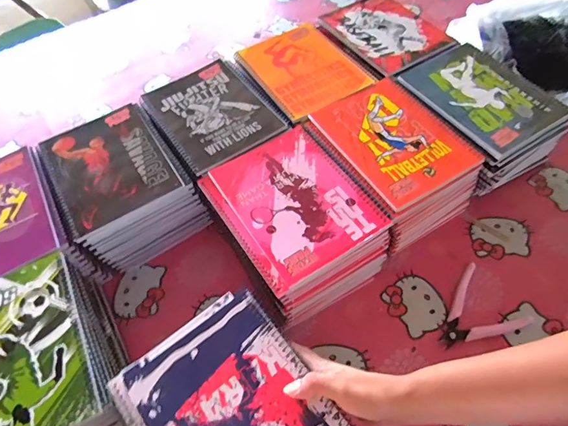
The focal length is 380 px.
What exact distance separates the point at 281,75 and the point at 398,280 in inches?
14.38

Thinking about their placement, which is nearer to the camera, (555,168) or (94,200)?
(94,200)

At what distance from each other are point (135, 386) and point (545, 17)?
954 millimetres

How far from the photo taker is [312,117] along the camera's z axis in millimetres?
553

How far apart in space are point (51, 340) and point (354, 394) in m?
0.315

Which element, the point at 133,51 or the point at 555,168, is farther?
the point at 133,51

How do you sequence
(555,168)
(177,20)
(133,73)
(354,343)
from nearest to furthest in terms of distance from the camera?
(354,343)
(555,168)
(133,73)
(177,20)

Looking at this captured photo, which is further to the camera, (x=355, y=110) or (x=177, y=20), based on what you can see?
(x=177, y=20)

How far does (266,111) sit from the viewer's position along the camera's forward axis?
1.852 feet

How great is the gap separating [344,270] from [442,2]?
815mm

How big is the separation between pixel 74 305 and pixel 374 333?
1.196ft

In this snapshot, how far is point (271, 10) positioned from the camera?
920mm

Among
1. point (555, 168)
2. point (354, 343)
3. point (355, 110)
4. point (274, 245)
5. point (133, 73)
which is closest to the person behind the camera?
point (274, 245)

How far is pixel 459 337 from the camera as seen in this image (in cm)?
48.4

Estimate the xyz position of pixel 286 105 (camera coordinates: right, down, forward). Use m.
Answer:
(0.004, -0.162, 0.575)

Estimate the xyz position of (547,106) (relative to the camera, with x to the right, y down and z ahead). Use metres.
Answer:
(0.371, -0.150, 0.537)

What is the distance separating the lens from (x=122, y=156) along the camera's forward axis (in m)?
0.532

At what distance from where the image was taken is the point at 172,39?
0.896m

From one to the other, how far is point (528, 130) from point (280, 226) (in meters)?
0.365

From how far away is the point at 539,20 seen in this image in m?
0.764

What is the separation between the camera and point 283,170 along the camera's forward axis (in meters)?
0.506

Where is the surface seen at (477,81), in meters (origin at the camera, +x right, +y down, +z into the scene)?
(0.295, -0.200, 0.579)

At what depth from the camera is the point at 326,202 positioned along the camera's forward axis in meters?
0.475
